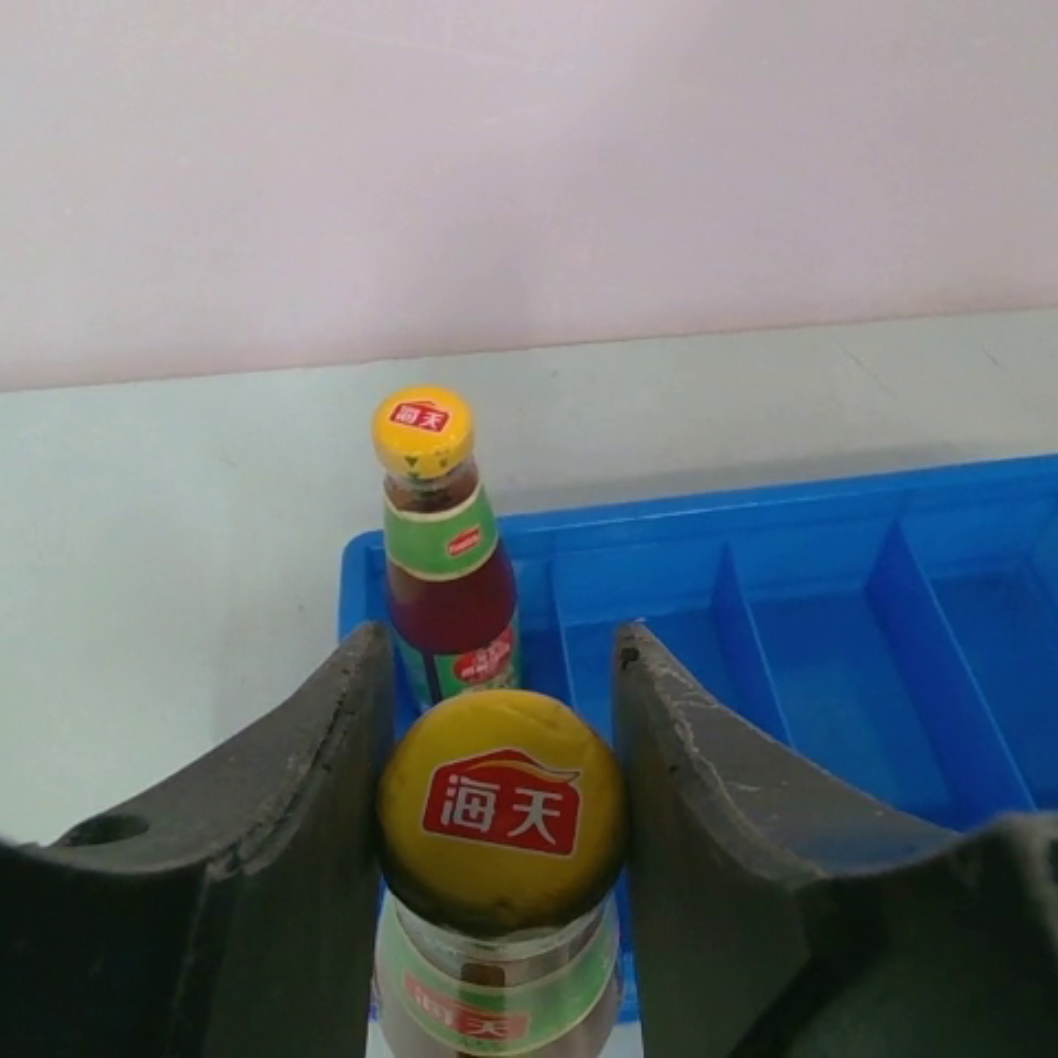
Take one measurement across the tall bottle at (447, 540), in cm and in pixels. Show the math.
Physical size: about 4.0 cm
Opposite edges: (389, 555), (496, 529)
Size in the image = sqrt((496 - 389)^2 + (555 - 529)^2) = 110 px
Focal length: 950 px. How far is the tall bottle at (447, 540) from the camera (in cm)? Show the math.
Depth = focal length * physical size / size in the image = 950 * 4.0 / 110 = 34.5 cm
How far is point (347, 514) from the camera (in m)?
0.536
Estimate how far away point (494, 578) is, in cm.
35.8
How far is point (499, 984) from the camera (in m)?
0.127
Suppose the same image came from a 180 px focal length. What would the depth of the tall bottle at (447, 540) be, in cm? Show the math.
Depth = focal length * physical size / size in the image = 180 * 4.0 / 110 = 6.5 cm
